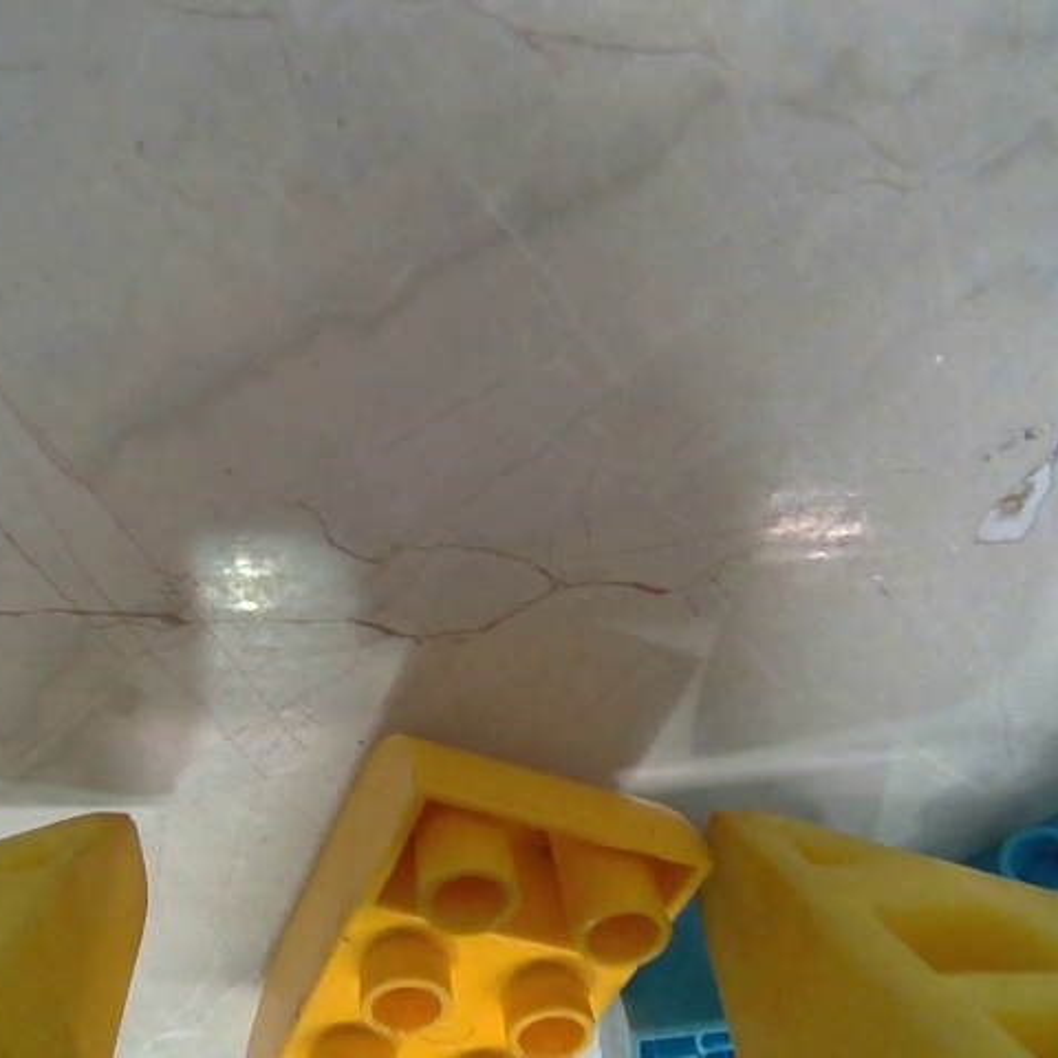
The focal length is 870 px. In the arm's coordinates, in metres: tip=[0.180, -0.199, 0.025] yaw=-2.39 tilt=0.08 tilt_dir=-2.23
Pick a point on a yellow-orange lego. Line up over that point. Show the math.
Yellow-orange lego: pixel (486, 898)
Spot straight below the gripper: (420, 859)
Error right in the image ≈ 0.005 m
Error up in the image ≈ 0.005 m (measured in the arm's xy plane; from this camera angle, the point appears below the landing spot)
Image right, in the arm's axes = (cos(yaw), sin(yaw)) = (cos(-2.39), sin(-2.39)) = (-0.731, -0.683)
Image up, in the arm's axes = (-sin(yaw), cos(yaw)) = (0.683, -0.731)
Move = error right × image right + error up × image up = 0.005 × (-0.731, -0.683) + 0.005 × (0.683, -0.731) = (0.000, -0.007) m
Target = tip + move = (0.180, -0.199) + (0.000, -0.007) = (0.180, -0.206) m
Length of the move = √(0.000² + (-0.007)²) = 0.007 m
Lined up already (within 0.02 m)? 0.007 < 0.02, so yes
